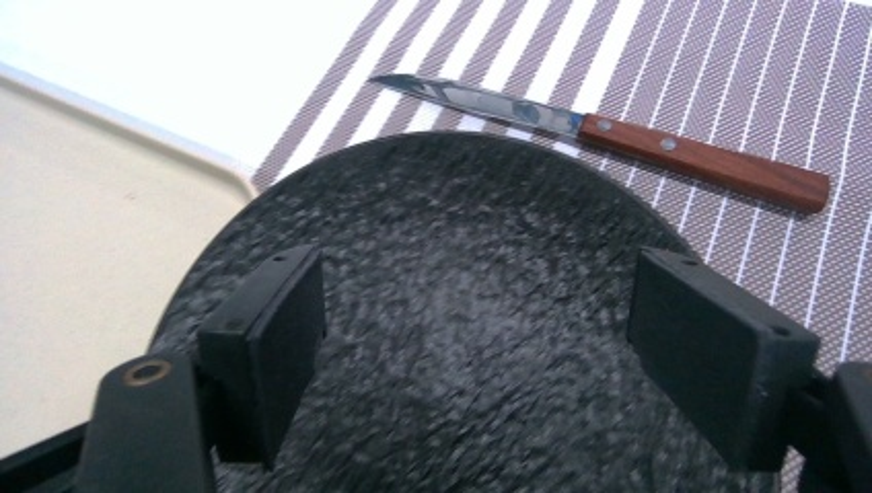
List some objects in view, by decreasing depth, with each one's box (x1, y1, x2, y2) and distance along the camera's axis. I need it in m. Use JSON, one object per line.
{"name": "beige tray", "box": [0, 72, 255, 458], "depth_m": 0.212}
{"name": "striped placemat", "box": [253, 0, 872, 372], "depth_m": 0.205}
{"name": "knife with wooden handle", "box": [370, 74, 829, 214], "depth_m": 0.176}
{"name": "black round stone plate", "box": [152, 134, 771, 491], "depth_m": 0.171}

